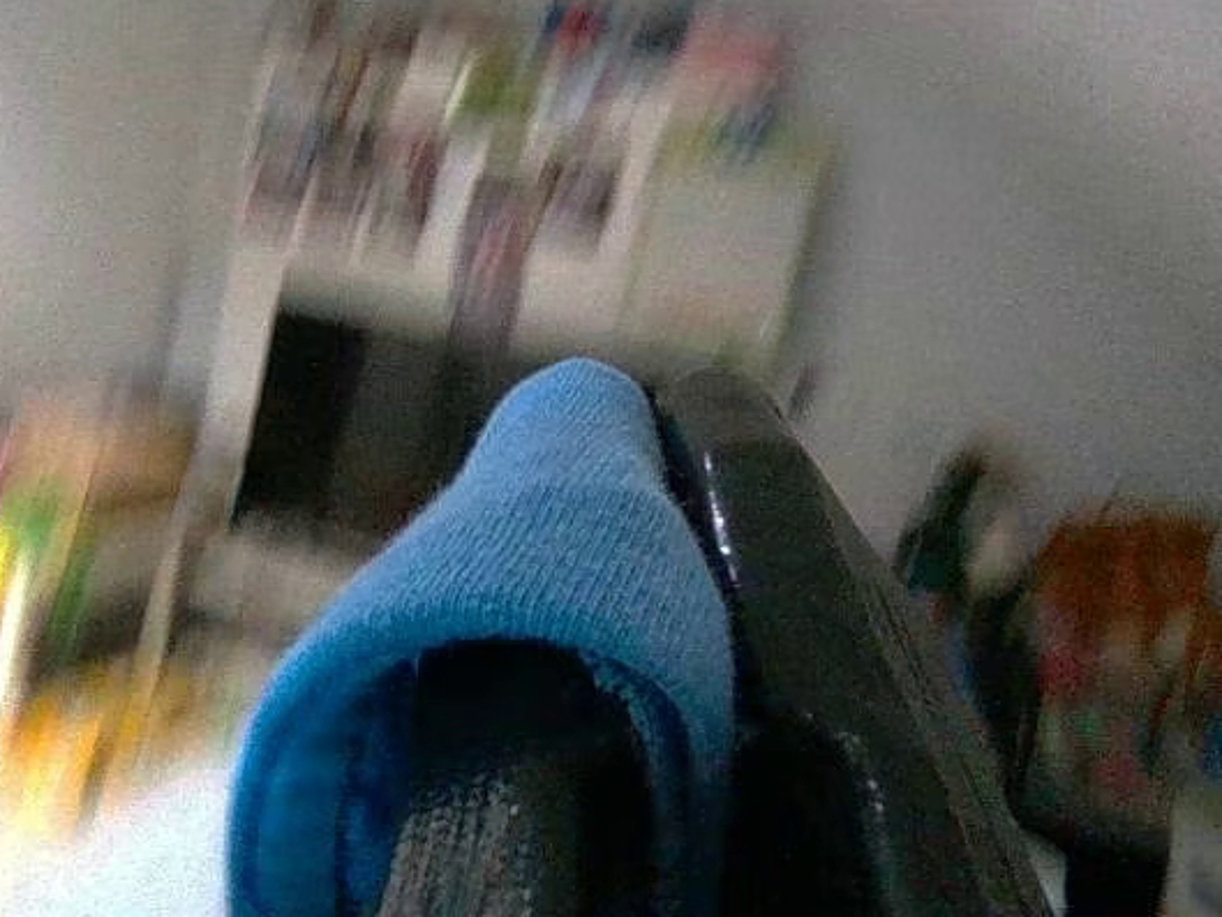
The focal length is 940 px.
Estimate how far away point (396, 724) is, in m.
0.061
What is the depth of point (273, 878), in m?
0.064
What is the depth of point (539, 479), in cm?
6.7
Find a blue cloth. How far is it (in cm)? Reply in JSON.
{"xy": [560, 541], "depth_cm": 6.1}
